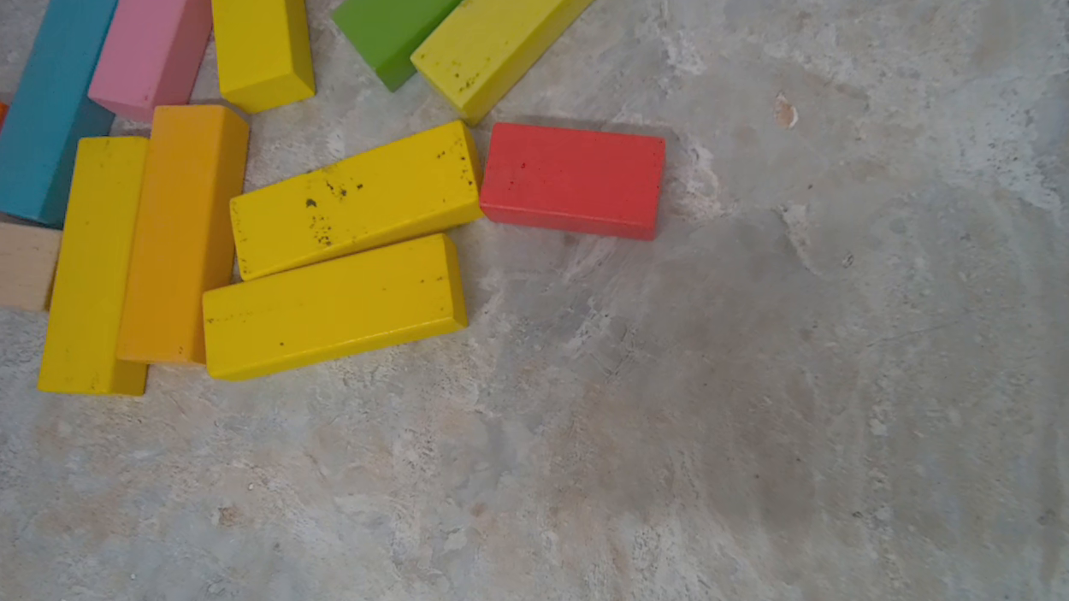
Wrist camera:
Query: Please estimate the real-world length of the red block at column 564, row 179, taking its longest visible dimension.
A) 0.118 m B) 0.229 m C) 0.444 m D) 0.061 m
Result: D
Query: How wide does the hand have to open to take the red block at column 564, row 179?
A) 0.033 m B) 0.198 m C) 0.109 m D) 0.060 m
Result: A
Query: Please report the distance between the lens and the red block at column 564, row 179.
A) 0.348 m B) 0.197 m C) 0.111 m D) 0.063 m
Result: B
